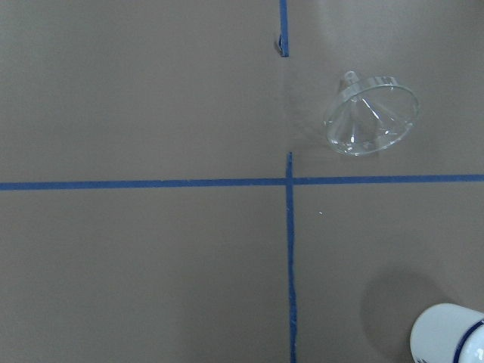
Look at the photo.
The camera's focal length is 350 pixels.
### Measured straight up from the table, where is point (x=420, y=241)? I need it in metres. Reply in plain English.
Its height is 0.000m.

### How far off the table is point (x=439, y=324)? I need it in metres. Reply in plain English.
Its height is 0.042m.

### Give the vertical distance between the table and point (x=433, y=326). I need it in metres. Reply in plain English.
Its height is 0.037m.

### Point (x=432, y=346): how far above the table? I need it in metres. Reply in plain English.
Its height is 0.049m.

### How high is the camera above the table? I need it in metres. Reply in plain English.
The camera is at 0.460m.

